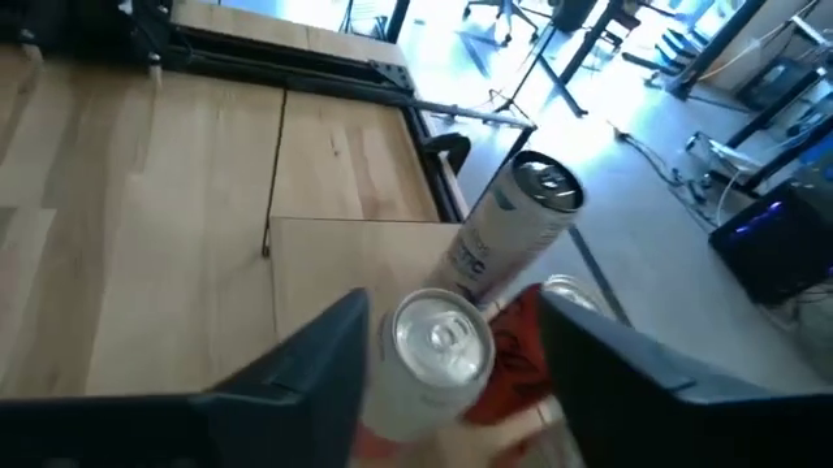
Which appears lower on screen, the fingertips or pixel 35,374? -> In the photo, pixel 35,374 appears lower than the fingertips.
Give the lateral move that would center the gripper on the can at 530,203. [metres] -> I'd say 0.053 m to the right.
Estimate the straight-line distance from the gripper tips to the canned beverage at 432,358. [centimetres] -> I estimate 9.9 cm.
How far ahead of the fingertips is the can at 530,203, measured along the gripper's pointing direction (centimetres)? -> 15.1 cm or so.
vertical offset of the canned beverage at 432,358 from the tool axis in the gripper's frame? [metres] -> Shift 0.069 m down.
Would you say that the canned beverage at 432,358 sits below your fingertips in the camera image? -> Yes.
